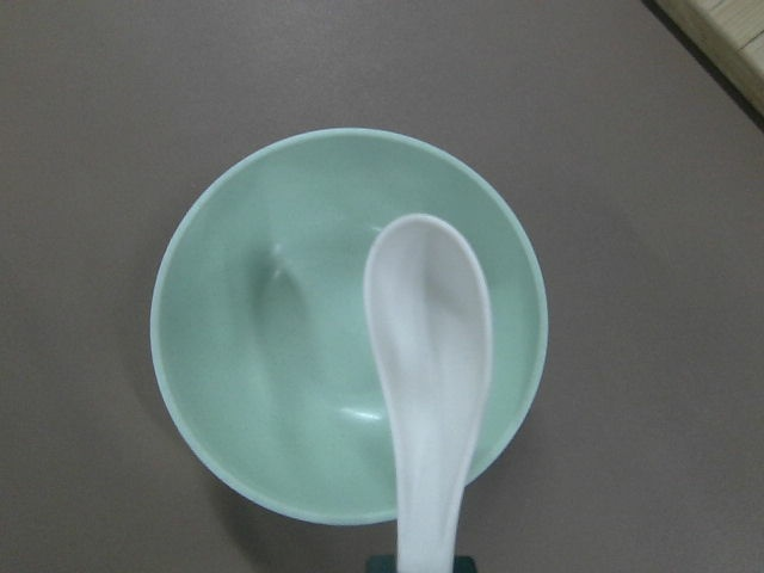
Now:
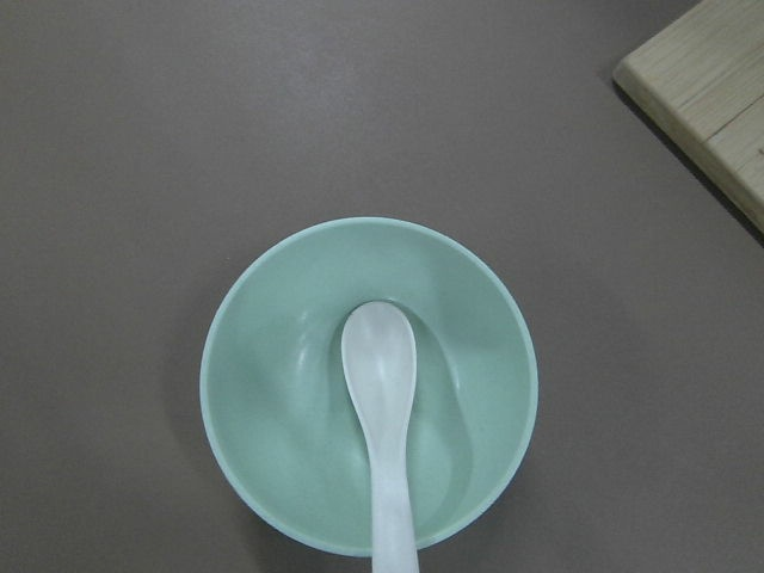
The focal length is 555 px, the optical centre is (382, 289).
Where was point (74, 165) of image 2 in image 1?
[14, 79]
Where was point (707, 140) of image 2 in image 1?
[743, 47]
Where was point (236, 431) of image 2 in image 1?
[200, 378]
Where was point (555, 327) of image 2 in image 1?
[566, 263]
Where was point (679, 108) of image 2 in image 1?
[713, 11]
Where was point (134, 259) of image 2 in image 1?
[85, 187]
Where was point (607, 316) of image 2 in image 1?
[624, 251]
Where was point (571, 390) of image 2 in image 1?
[582, 334]
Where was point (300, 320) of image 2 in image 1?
[275, 254]
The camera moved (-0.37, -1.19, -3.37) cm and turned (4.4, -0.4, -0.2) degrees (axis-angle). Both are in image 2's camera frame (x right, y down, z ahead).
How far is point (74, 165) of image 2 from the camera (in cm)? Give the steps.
In image 1: (14, 79)
Lens distortion: small
With the camera's turn undone = (14, 79) rotated by (-4.4, 0.4, 0.2) degrees = (29, 126)
Parallax in x = 29 − 74 = -45 px
Pixels from centre = 29 − 382 = -353 px
Depth = (focal length × move right − pixels from centre × move ahead) / parallax = (555 × (-0.37) − (-353) × (-3.37)) / (-45) = (-205.35 − 1189.61) / (-45) = -1394.96 / (-45) = 31.0 cm
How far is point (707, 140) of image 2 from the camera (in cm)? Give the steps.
In image 1: (743, 47)
Lens distortion: small
With the camera's turn undone = (743, 47) rotated by (-4.4, 0.4, 0.2) degrees = (738, 96)
Parallax in y = 96 − 140 = -44 px
Pixels from centre = 96 − 289 = -193 px
Depth = (focal length × move down − pixels from centre × move ahead) / parallax = (555 × (-1.19) − (-193) × (-3.37)) / (-44) = (-660.45 − 650.41) / (-44) = -1310.86 / (-44) = 29.8 cm
